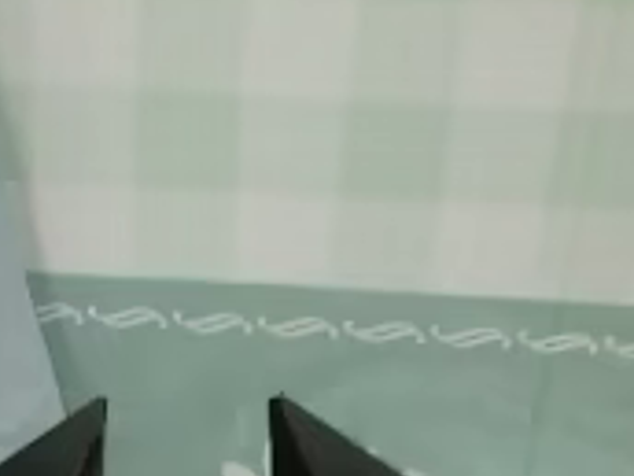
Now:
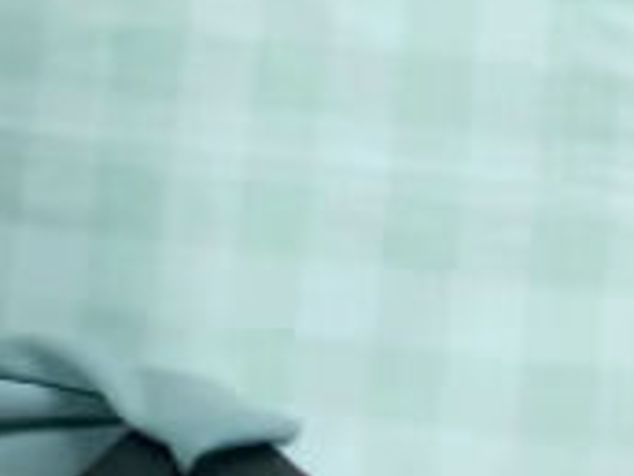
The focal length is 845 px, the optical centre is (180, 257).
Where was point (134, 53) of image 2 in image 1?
out of view
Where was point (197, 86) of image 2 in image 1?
out of view
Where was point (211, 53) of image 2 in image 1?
out of view
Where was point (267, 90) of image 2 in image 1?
out of view
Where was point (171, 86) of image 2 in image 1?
out of view
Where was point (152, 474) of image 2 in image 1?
on the gripper
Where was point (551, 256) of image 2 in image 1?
out of view
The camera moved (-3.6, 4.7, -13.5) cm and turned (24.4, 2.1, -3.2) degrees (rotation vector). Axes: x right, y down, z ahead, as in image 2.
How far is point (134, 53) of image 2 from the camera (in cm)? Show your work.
Match in image 1: out of view, so can't triangulate
Depth ≈ 42.2 cm
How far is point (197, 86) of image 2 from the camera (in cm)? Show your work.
Match in image 1: out of view, so can't triangulate
Depth ≈ 42.1 cm
